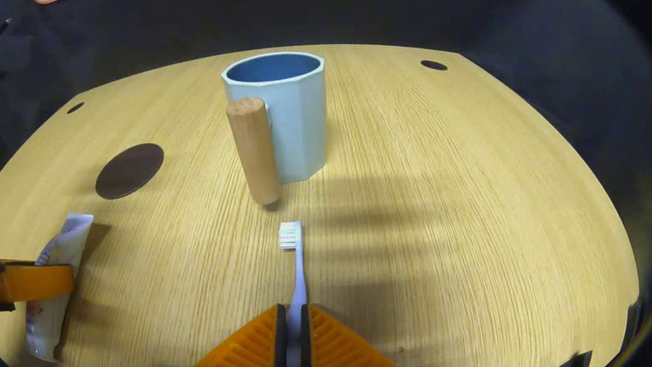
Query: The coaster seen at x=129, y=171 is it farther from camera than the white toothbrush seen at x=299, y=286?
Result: yes
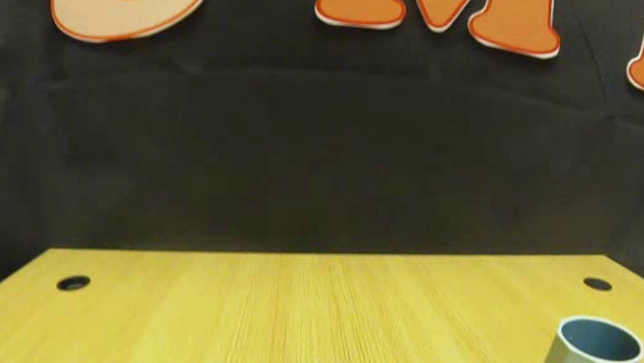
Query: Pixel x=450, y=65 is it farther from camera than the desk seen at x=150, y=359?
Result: yes
